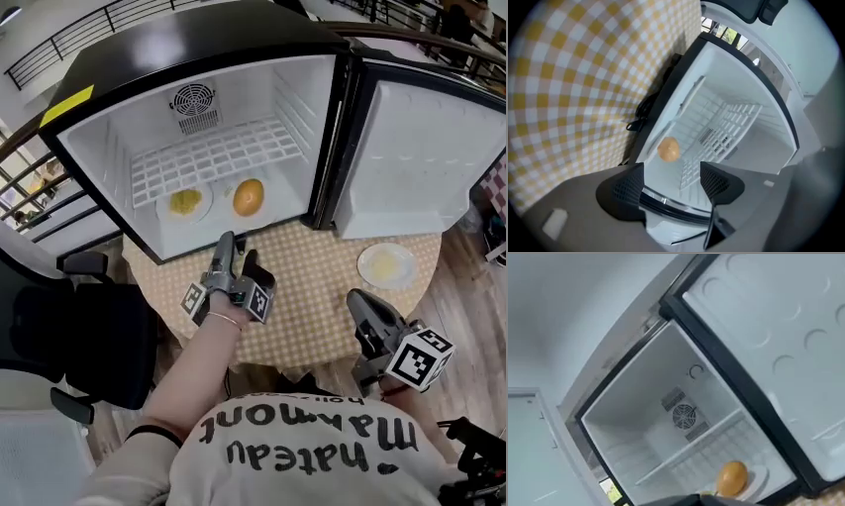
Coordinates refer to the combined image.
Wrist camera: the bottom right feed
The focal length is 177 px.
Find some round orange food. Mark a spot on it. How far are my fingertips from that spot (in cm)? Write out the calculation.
Where the fingertips would meet: at (690, 488), depth ~ 10.7 cm
Round orange food: at (732, 479), depth ~ 38.3 cm
Forward = object depth - fingertip depth = 38.3 - 10.7 = 27.6 cm
Right of the fingertips ~ 7.8 cm
Down from the fingertips ~ 11.6 cm
Total distance = sqrt(forward**2 + right**2 + down**2) = sqrt(27.6**2 + 7.8**2 + 11.6**2) = 30.9 cm
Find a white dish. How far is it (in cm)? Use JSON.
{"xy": [759, 483], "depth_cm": 37.5}
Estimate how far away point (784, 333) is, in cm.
23.6
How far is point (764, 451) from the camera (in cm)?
51.3
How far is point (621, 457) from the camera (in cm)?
47.6
